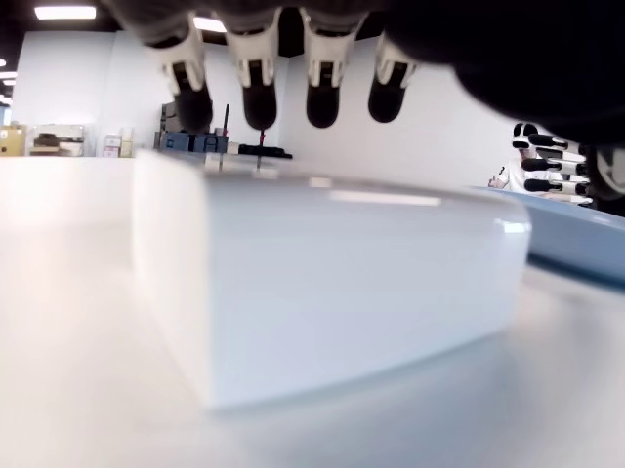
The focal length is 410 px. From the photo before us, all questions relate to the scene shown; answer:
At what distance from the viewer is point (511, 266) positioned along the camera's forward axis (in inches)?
2.71

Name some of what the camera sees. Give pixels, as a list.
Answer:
- white block charger (321,282)

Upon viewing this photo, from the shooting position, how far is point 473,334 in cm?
6.9

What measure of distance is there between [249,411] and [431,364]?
0.032 meters

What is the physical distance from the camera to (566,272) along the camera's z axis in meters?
0.142

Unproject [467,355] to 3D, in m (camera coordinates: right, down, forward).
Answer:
(0.028, 0.022, 0.067)

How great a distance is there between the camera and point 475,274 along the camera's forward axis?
63 mm

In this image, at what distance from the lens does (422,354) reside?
0.062 meters

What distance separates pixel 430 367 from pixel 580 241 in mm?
114

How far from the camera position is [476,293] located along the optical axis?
0.065 m

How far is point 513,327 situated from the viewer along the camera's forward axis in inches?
3.24

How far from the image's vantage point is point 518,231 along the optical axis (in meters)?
0.066

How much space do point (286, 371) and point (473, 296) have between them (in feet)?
0.115

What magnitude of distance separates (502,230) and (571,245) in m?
0.103

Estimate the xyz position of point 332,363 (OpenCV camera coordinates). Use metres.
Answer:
(0.003, 0.017, 0.052)
